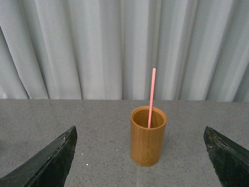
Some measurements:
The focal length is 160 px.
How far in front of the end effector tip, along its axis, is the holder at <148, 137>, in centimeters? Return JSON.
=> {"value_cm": 16.8}
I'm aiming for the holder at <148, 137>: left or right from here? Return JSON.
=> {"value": "right"}
